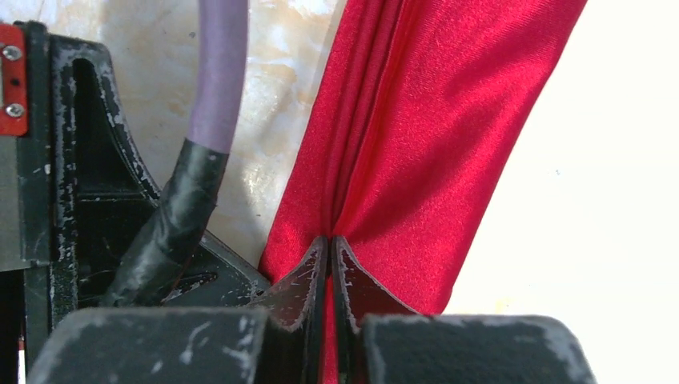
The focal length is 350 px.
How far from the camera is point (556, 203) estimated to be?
16.6 centimetres

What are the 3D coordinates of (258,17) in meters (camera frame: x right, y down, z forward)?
(-0.032, -0.068, 0.133)

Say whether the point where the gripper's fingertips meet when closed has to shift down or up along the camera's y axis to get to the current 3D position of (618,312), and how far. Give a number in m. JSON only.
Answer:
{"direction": "down", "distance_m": 0.045}

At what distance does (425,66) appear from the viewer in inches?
5.57

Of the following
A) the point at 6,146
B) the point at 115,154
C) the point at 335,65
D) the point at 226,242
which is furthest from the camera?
the point at 226,242

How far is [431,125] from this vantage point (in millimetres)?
147

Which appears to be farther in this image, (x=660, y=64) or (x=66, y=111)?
(x=660, y=64)

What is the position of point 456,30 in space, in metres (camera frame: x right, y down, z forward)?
(0.047, -0.066, 0.138)

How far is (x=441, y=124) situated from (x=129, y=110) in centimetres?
12.9

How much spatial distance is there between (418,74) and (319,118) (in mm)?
44

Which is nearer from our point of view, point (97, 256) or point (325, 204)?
point (97, 256)

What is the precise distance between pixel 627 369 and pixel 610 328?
0.04 meters

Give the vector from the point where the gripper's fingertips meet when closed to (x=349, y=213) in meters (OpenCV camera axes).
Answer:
(0.008, -0.012, 0.004)

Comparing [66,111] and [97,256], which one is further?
[97,256]

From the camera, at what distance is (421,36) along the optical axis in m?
0.14

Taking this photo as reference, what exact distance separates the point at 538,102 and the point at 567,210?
0.187 feet

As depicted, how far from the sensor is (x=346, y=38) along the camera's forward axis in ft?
0.44

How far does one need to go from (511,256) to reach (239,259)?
0.13 m

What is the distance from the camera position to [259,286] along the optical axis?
5.96 inches

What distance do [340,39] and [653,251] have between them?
19.2cm

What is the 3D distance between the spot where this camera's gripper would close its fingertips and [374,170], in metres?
0.04

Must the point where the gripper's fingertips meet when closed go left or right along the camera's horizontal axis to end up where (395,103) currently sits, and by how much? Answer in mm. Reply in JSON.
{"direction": "right", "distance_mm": 27}

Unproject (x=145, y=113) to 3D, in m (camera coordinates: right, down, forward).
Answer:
(-0.080, -0.033, 0.140)

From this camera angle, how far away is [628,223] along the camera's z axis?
0.17 metres

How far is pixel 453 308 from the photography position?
180 mm

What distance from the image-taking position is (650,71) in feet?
0.49

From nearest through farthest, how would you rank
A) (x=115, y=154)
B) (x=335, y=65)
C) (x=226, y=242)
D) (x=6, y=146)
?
(x=6, y=146)
(x=115, y=154)
(x=335, y=65)
(x=226, y=242)
